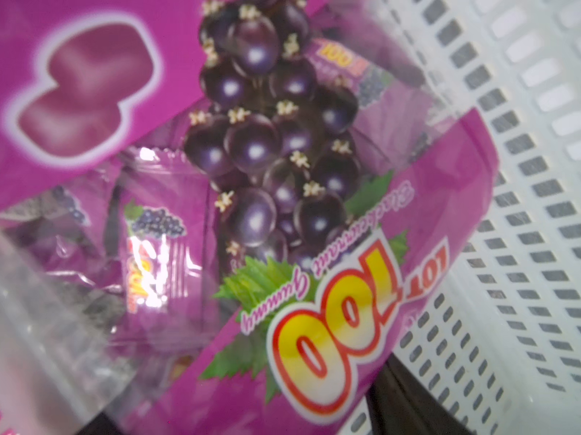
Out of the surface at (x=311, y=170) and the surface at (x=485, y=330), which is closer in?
Pretty sure it's the surface at (x=311, y=170).
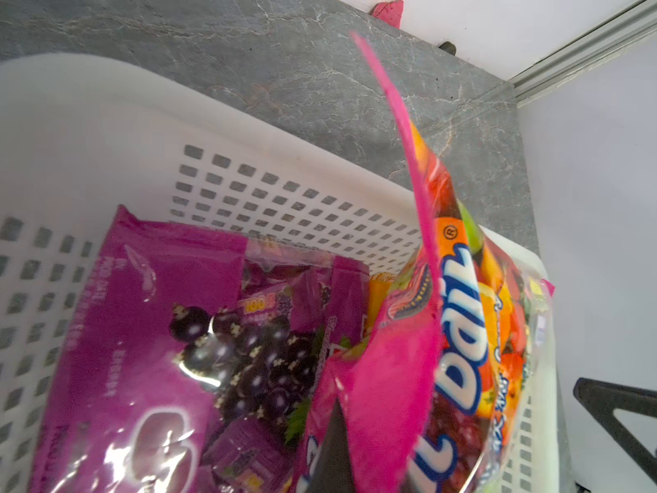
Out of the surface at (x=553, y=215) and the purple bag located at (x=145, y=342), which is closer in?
Pretty sure it's the purple bag located at (x=145, y=342).
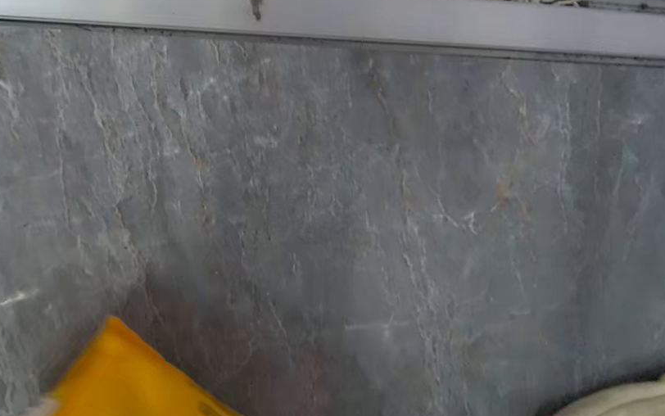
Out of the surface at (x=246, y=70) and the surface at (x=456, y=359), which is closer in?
Pretty sure it's the surface at (x=246, y=70).
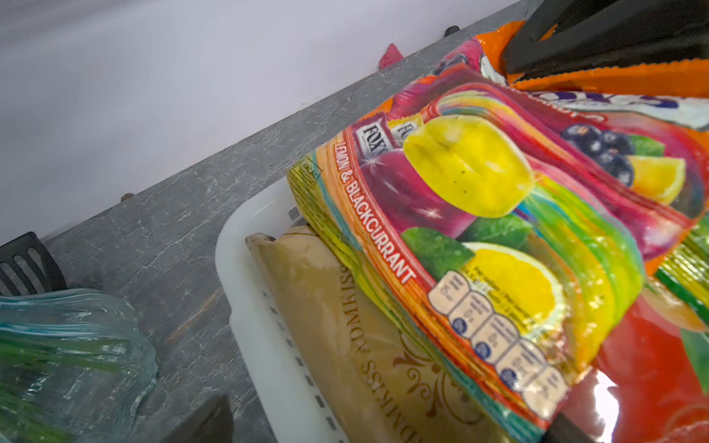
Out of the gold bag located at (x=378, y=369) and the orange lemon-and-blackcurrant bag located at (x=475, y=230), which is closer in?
Pretty sure it's the orange lemon-and-blackcurrant bag.
